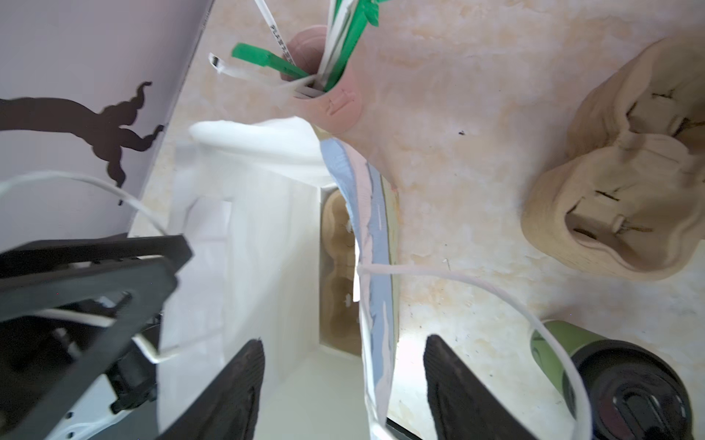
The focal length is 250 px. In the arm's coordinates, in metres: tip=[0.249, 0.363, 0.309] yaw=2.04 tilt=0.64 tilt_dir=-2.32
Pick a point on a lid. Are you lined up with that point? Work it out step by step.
Lid: at (628, 393)
Going straight down, the gripper lands at: (360, 313)
Error right in the image ≈ 0.206 m
Error up in the image ≈ -0.084 m
Image right, in the arm's axes = (cos(yaw), sin(yaw)) = (cos(2.04), sin(2.04)) = (-0.452, 0.892)
Image up, in the arm's axes = (-sin(yaw), cos(yaw)) = (-0.892, -0.452)
Move = error right × image right + error up × image up = 0.206 × (-0.452, 0.892) + (-0.084) × (-0.892, -0.452) = (-0.018, 0.222) m
Goal = tip + move = (0.249, 0.363) + (-0.018, 0.222) = (0.231, 0.585) m
Distance to move = √((-0.018)² + 0.222²) = 0.223 m
Lined up (within 0.02 m)? 0.223 ≥ 0.02, so no
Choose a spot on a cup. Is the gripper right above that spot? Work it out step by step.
Cup: at (334, 110)
Going straight down, the gripper lands at: (360, 313)
Error right in the image ≈ -0.061 m
Error up in the image ≈ 0.206 m
Image right, in the arm's axes = (cos(yaw), sin(yaw)) = (cos(2.04), sin(2.04)) = (-0.452, 0.892)
Image up, in the arm's axes = (-sin(yaw), cos(yaw)) = (-0.892, -0.452)
Move = error right × image right + error up × image up = -0.061 × (-0.452, 0.892) + 0.206 × (-0.892, -0.452) = (-0.156, -0.148) m
Goal = tip + move = (0.249, 0.363) + (-0.156, -0.148) = (0.093, 0.215) m
Distance to move = √((-0.156)² + (-0.148)²) = 0.215 m
Lined up (within 0.02 m)? 0.215 ≥ 0.02, so no
